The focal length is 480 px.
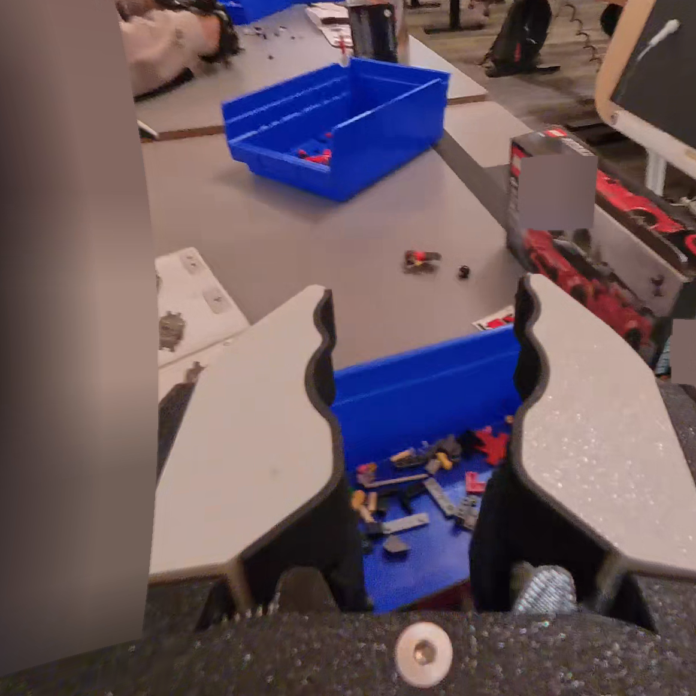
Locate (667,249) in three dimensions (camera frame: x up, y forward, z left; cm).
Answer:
(7.3, 31.7, -23.5)

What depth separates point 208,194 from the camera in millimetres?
731

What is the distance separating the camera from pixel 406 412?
14.21 inches

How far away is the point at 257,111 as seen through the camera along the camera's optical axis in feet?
2.431

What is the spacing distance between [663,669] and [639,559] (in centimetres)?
1.5

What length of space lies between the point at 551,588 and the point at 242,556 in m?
0.039

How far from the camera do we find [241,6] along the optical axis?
1393 mm

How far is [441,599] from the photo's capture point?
0.966 ft

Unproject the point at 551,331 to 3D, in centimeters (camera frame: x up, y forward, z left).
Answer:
(0.4, 9.8, -4.4)

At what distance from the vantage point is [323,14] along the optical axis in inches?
54.24

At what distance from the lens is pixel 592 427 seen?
7.6cm

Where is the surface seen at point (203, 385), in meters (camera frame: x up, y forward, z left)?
(-0.007, 0.097, 0.026)

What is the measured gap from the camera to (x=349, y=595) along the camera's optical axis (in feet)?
1.020

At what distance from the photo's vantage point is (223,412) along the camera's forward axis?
90 mm
